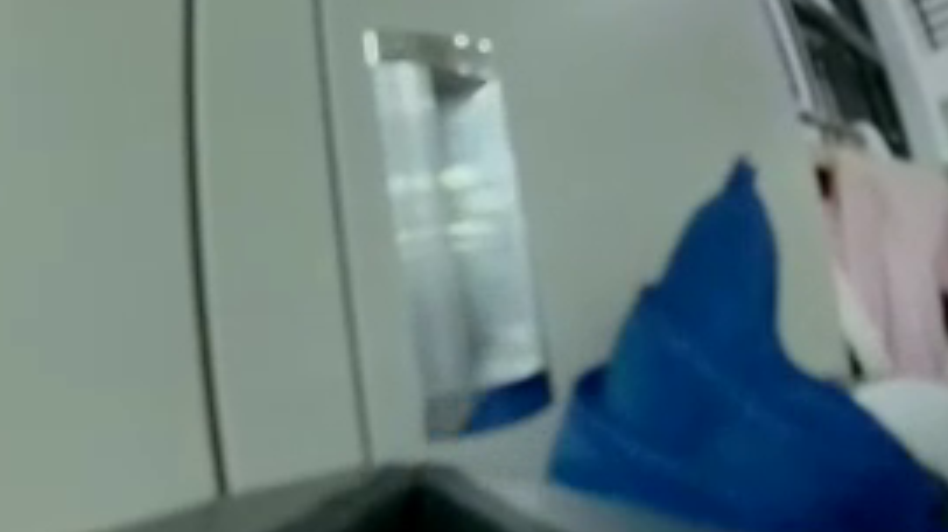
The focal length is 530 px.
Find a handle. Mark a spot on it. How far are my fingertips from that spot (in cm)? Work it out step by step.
Where the fingertips would meet: at (442, 449), depth: about 11.0 cm
Handle: at (439, 218), depth: about 13.3 cm
Forward = object depth - fingertip depth = 13.3 - 11.0 = 2.3 cm
Right of the fingertips: about 0.0 cm
Down from the fingertips: about -5.0 cm
Straight-line distance = sqrt(forward^2 + right^2 + down^2) = sqrt(2.3^2 + 0.0^2 + (-5.0)^2) = 5.5 cm
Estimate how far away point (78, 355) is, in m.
0.088
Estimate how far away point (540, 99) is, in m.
0.162
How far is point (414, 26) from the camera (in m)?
0.143
